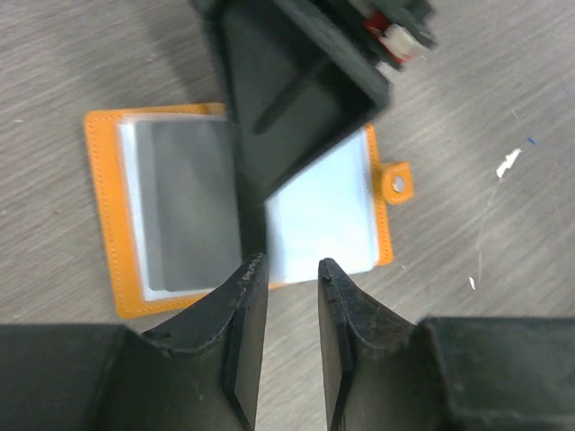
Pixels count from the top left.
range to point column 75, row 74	20 cm.
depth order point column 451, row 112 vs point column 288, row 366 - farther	Point column 451, row 112.
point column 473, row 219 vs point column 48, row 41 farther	Point column 473, row 219.
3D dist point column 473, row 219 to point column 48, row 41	27 cm.
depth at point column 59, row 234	19 cm.
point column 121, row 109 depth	20 cm.
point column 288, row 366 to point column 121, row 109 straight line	17 cm.
